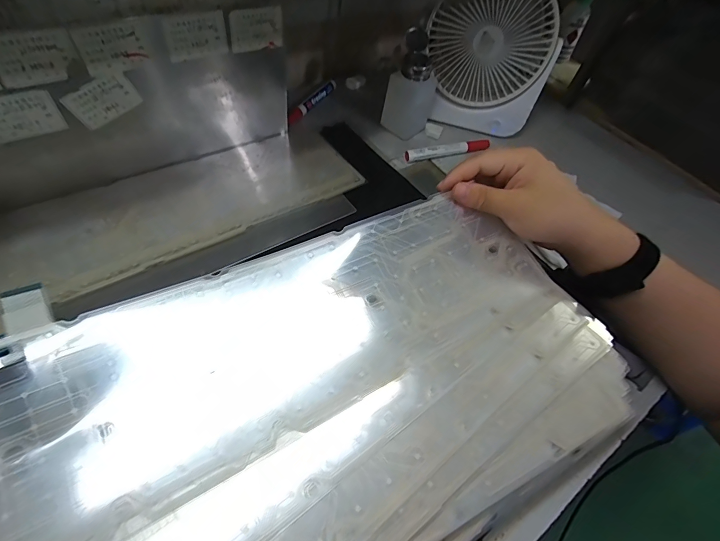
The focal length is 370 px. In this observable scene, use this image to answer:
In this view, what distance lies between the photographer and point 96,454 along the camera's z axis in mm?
211

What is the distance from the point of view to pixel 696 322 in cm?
32.2

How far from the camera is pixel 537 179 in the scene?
1.013 ft

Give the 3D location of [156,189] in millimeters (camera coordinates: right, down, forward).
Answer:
(-233, -92, 418)

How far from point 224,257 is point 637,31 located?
761mm

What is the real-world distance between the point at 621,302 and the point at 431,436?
8.91 inches

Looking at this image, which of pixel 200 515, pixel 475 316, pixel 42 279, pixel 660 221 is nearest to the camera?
pixel 200 515

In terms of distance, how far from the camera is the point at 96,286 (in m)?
0.34

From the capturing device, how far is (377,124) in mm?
571

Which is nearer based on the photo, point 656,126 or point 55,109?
point 55,109

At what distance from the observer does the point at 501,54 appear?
50.3 cm

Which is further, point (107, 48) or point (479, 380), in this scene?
point (107, 48)

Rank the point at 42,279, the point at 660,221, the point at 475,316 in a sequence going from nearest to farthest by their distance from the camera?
the point at 475,316 < the point at 42,279 < the point at 660,221

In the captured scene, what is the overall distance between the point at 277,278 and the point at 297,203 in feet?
0.58

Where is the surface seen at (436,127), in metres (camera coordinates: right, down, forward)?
(0.117, -0.217, 0.558)

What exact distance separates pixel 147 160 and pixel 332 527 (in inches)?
16.53

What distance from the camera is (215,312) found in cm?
25.7

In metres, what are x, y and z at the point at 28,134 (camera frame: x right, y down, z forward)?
(-0.308, -0.126, 0.340)

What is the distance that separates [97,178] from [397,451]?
1.392 ft

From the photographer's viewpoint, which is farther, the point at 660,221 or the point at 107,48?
the point at 660,221

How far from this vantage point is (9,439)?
20.3cm

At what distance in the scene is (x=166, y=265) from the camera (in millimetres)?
362

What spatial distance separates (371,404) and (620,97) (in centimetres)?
76.1
